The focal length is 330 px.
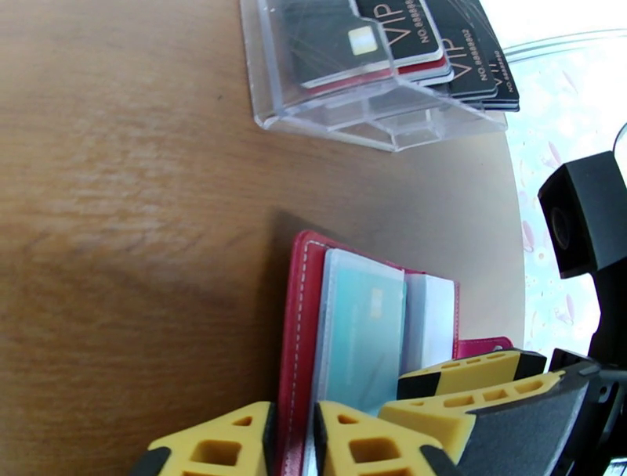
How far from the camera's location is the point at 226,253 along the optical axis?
0.299 feet

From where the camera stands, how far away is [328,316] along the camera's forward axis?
0.315 feet

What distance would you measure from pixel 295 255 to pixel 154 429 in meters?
0.064

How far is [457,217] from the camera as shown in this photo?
211 millimetres

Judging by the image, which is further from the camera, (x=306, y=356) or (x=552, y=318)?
(x=552, y=318)

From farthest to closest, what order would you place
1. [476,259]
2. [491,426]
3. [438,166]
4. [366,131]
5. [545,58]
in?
[545,58], [476,259], [438,166], [366,131], [491,426]

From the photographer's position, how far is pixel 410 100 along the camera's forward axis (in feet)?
0.332

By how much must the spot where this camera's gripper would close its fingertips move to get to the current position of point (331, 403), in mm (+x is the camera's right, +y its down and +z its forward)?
(6, -4, -5)

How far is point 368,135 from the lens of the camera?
0.138 meters

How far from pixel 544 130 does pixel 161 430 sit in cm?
75.4

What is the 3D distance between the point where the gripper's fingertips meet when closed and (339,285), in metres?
0.039

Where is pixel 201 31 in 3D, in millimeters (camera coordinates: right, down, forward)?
(-32, -70, 87)

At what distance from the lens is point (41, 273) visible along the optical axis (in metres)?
0.054

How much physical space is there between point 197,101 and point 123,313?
6.2cm

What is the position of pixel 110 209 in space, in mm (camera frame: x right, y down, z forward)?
(-45, -9, 69)

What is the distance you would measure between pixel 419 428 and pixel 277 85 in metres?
0.119

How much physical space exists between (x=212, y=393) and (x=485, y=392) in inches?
3.20

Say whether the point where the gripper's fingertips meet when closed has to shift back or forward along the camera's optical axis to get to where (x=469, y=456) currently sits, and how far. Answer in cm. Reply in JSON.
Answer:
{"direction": "back", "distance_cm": 3.0}

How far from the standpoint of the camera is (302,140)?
0.366 ft

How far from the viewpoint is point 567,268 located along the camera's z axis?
10.6cm

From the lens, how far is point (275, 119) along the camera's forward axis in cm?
10.2

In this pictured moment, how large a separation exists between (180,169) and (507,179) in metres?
0.465

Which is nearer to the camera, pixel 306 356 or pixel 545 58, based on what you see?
pixel 306 356

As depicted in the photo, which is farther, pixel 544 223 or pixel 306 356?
pixel 544 223

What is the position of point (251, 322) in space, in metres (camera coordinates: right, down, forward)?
(-0.014, 0.022, 0.095)

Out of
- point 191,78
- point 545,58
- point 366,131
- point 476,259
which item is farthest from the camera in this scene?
point 545,58

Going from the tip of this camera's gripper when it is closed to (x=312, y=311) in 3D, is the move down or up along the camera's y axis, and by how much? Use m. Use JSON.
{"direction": "up", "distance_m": 0.030}
